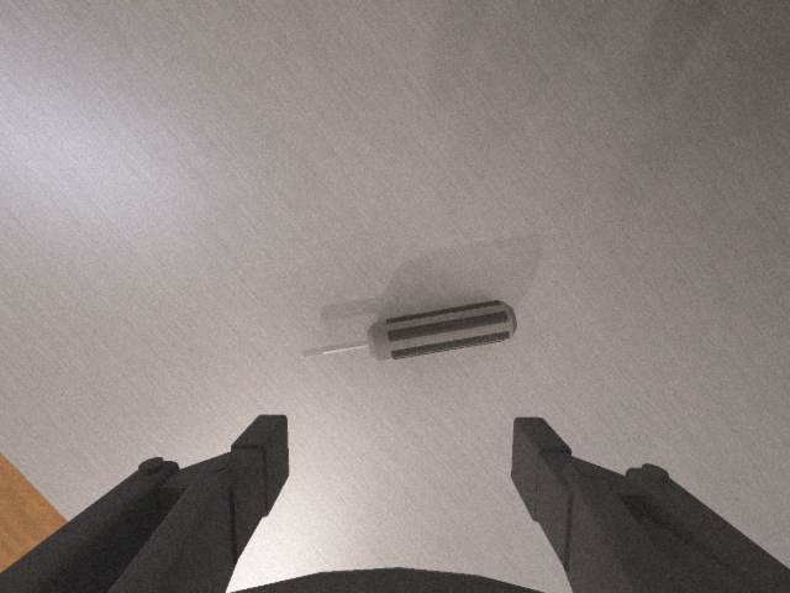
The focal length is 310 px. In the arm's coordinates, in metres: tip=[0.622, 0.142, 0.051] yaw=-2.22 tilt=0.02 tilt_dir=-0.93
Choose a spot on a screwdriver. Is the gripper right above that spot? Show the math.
Screwdriver: at (433, 331)
Spot straight below the gripper: (399, 374)
Offset right in the image ≈ 0.015 m
Offset up in the image ≈ 0.026 m
Image right, in the arm's axes = (cos(yaw), sin(yaw)) = (cos(-2.22), sin(-2.22)) = (-0.605, -0.797)
Image up, in the arm's axes = (-sin(yaw), cos(yaw)) = (0.797, -0.605)
Move = offset right · image right + offset up · image up = 0.015 · (-0.605, -0.797) + 0.026 · (0.797, -0.605) = (0.012, -0.028) m
Target = tip + move = (0.622, 0.142) + (0.012, -0.028) = (0.634, 0.114) m
Length of the move = √(0.012² + (-0.028)²) = 0.030 m
Lined up (within 0.02 m)? 0.030 ≥ 0.02, so no
